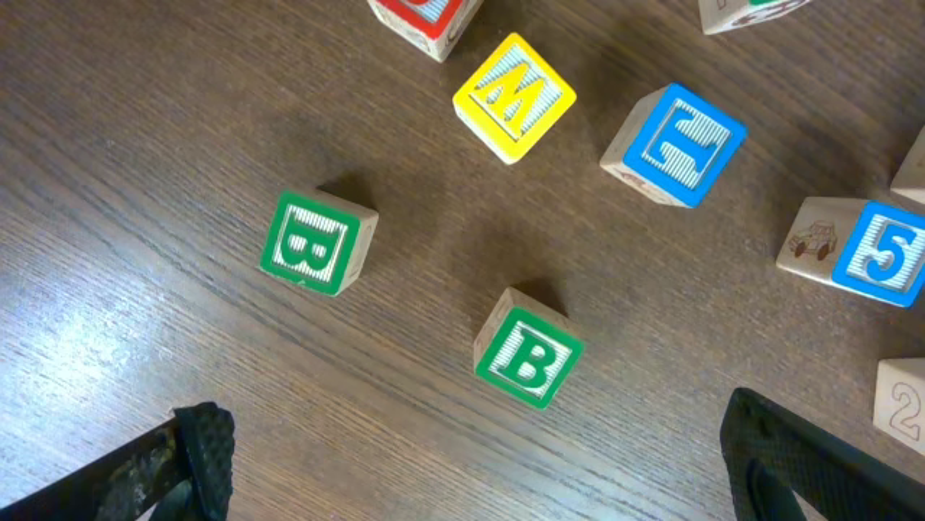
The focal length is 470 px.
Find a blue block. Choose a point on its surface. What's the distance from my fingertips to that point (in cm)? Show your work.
Where the fingertips would meet: at (458, 427), depth ~ 9.5 cm
Blue block: at (878, 269), depth ~ 15.7 cm
Ahead = object depth - fingertip depth = 15.7 - 9.5 = 6.2 cm
Right of the fingertips ~ 14.1 cm
Down from the fingertips ~ -3.1 cm
Total distance = sqrt(ahead**2 + right**2 + down**2) = sqrt(6.2**2 + 14.1**2 + (-3.1)**2) = 15.7 cm
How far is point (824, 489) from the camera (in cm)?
6.2
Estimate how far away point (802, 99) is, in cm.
17.8
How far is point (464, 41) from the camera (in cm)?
18.0
